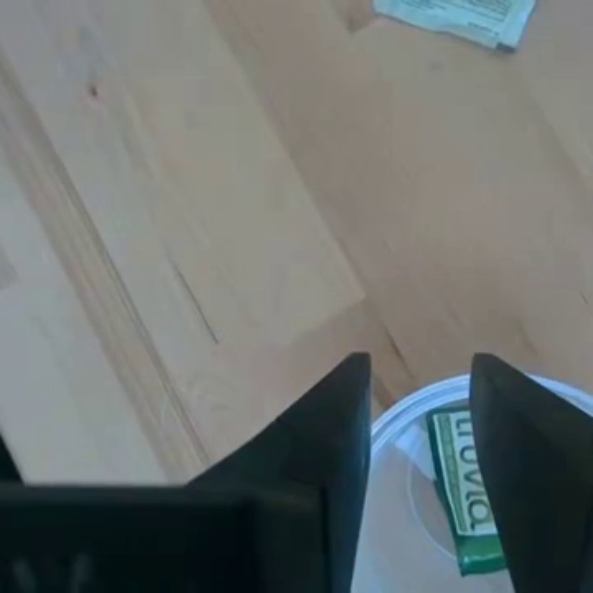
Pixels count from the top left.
Estimate how far the green packet located at (465, 483) sits to the left or right of the gripper tips.
2.3 cm right.
Along the direction of approach, how far does the green packet located at (465, 483) lie ahead of the tips?
5.6 cm.
Which vertical way does the arm shift, in its camera's picture, to aim straight at the green packet located at (465, 483)?
Down.
